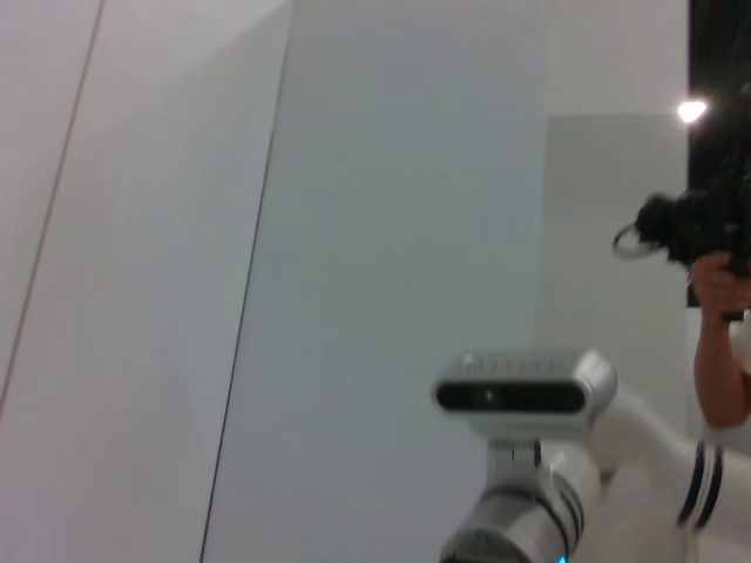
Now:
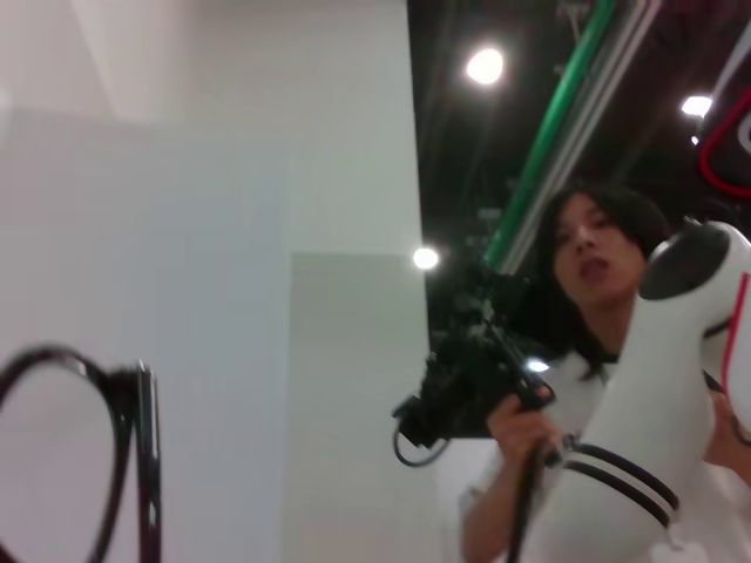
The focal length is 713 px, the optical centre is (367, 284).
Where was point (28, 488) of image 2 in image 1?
[323, 337]
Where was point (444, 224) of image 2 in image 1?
[715, 74]
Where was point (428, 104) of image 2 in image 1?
out of view
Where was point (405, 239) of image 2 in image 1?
[668, 96]
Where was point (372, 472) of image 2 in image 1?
[618, 340]
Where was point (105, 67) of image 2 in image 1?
out of view
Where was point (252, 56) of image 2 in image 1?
out of view
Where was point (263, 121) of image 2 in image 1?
out of view
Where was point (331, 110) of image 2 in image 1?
out of view
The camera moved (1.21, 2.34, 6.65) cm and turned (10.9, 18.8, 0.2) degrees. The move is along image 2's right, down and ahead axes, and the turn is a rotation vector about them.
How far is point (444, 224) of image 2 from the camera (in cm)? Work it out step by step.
In image 1: (715, 74)
Lens distortion: small
With the camera's turn undone = (715, 74) rotated by (-10.9, -18.8, -0.2) degrees = (450, 228)
Disparity in x = 450 - 444 = 6 px, too small to triangulate
Depth ~ 499.8 cm
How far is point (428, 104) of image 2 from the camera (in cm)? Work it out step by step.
In image 1: out of view, so can't triangulate
Depth ~ 410.6 cm
